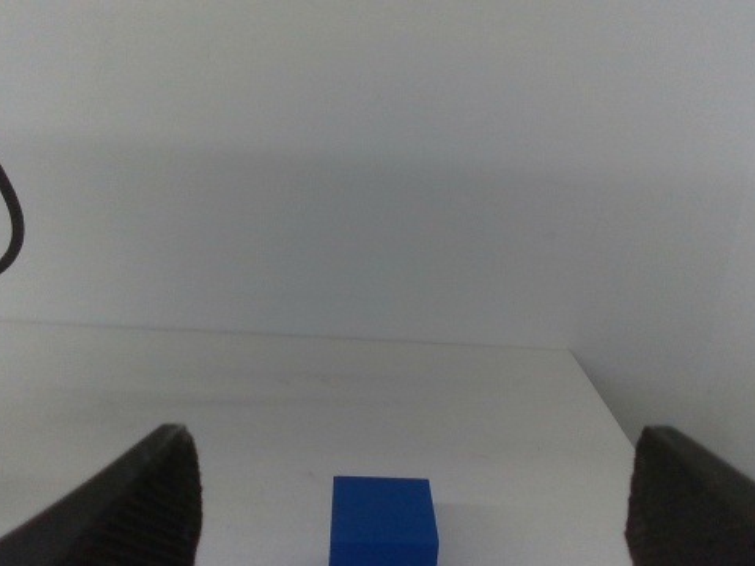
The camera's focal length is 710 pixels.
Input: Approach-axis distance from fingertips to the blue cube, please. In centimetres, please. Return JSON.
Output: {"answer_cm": 17.3}
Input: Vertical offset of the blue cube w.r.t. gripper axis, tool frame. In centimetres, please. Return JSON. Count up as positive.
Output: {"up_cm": -15.4}
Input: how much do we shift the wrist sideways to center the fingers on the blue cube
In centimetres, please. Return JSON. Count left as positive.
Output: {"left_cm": 0.6}
